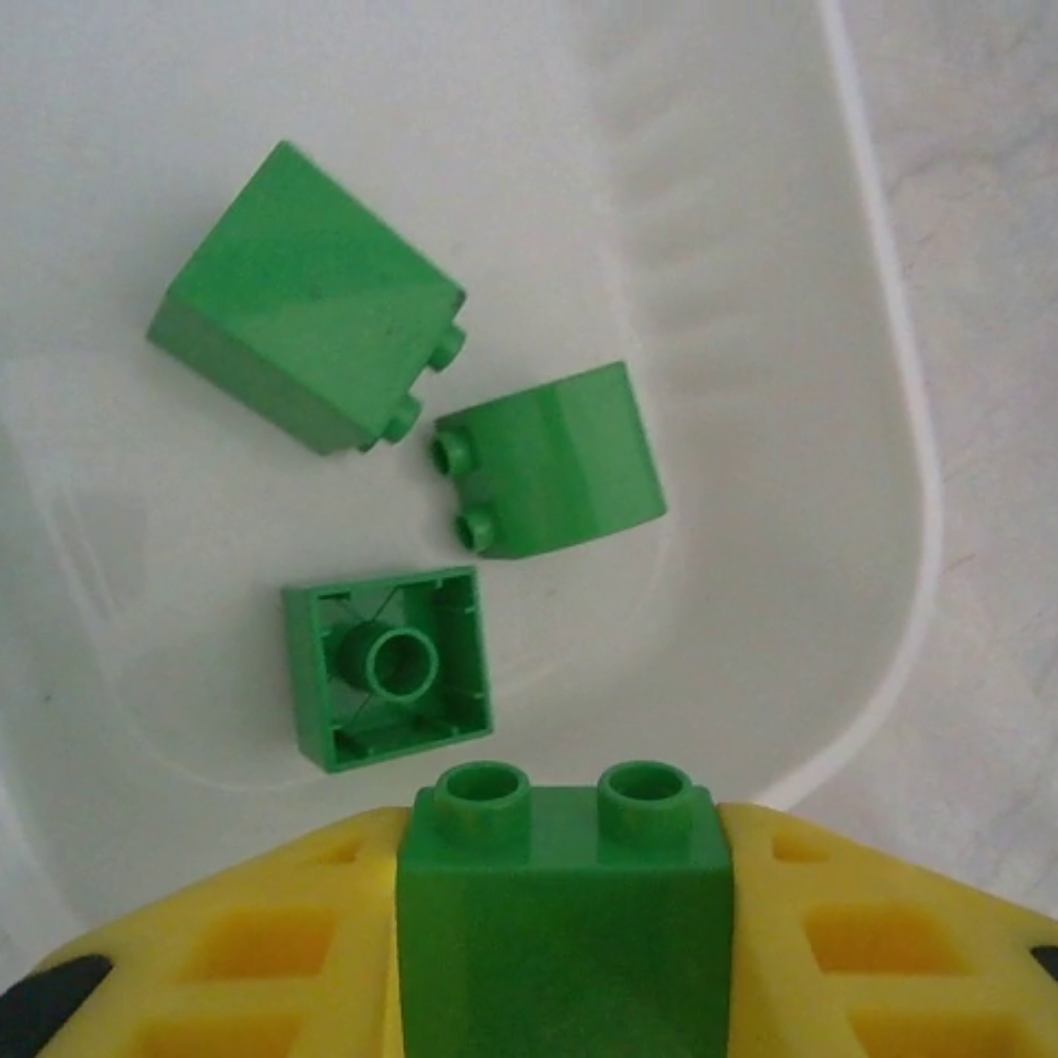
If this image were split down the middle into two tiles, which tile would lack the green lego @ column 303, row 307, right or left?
Right.
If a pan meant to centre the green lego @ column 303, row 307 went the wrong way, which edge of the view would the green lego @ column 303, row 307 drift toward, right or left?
Left.
